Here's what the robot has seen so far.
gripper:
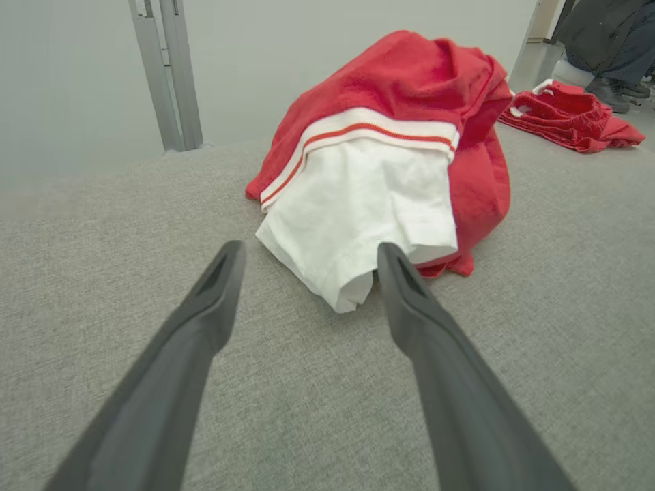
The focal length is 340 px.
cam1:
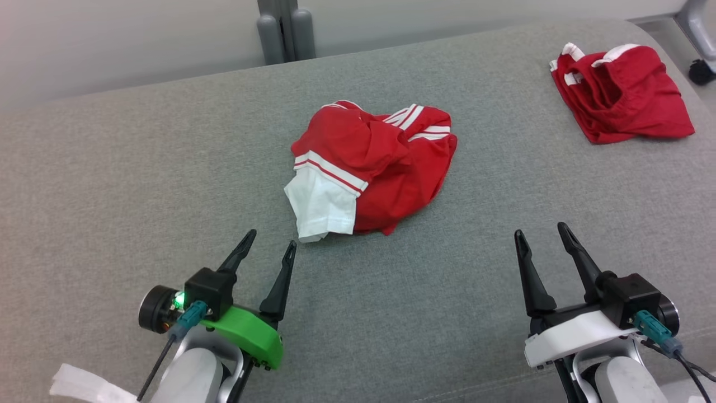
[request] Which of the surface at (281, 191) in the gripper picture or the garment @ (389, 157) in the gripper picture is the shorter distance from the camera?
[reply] The garment @ (389, 157) in the gripper picture.
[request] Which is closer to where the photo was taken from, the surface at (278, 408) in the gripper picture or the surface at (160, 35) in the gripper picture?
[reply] The surface at (278, 408) in the gripper picture.
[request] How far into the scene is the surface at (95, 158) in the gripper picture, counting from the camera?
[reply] 21.9 inches.
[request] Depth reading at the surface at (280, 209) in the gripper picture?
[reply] 7.9 inches.
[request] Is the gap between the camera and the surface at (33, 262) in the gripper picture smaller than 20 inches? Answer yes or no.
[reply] Yes.
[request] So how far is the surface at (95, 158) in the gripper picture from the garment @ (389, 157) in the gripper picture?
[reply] 23.9 inches.
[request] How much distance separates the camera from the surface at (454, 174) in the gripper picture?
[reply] 7.1 inches.
